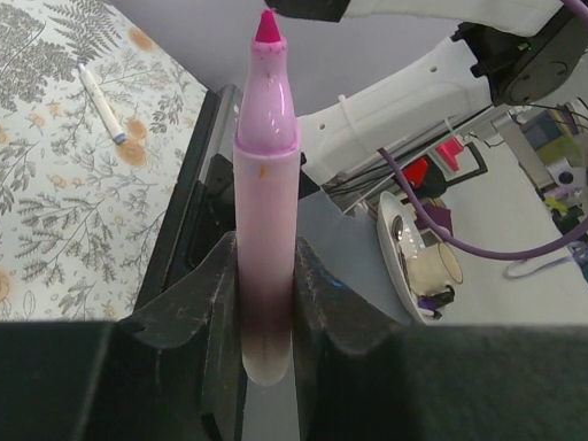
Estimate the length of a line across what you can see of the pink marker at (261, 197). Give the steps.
Physical size ≈ 1.4 cm
Opposite edges: (236, 197), (296, 197)
Apparent size = 296 - 236 = 60 px
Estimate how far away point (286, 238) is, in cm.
10.7
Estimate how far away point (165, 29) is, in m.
0.702
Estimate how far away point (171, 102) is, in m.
0.619
